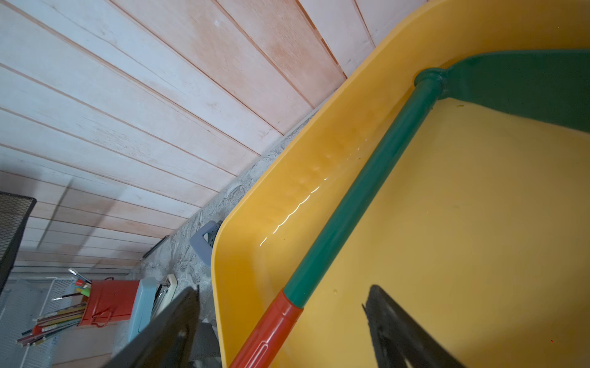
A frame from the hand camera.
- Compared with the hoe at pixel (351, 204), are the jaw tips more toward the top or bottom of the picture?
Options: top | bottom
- bottom
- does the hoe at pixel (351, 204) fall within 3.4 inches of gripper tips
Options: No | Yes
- No
